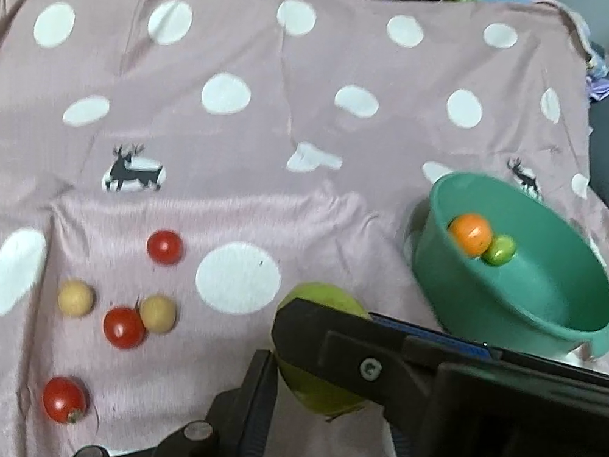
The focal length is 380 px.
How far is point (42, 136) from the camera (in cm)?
33.1
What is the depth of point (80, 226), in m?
0.245
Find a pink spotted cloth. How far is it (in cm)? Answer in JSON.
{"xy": [288, 114], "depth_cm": 46.6}
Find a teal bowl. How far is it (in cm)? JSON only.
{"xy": [548, 301], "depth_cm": 35.7}
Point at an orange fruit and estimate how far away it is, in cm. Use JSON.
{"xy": [471, 230], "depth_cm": 35.5}
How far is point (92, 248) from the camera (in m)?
0.252
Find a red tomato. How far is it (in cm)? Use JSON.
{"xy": [64, 401], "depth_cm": 15.9}
